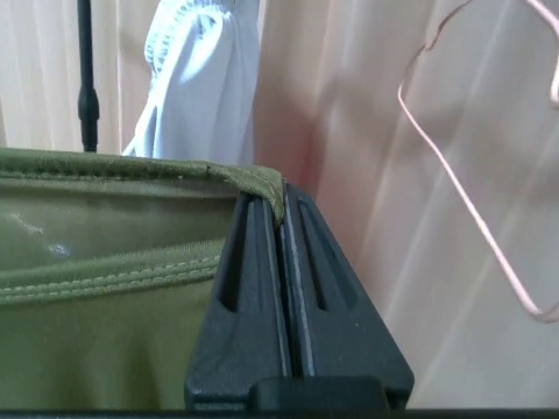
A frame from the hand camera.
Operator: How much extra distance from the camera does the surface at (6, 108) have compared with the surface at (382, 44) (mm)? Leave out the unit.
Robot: 434
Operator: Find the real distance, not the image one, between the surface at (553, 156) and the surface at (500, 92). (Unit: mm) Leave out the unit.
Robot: 101
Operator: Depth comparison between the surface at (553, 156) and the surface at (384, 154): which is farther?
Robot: surface at (384, 154)
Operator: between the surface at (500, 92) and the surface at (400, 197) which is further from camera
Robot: surface at (400, 197)
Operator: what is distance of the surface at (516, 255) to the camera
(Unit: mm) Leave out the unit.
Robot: 544
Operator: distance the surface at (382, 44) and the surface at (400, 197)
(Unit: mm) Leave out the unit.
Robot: 218
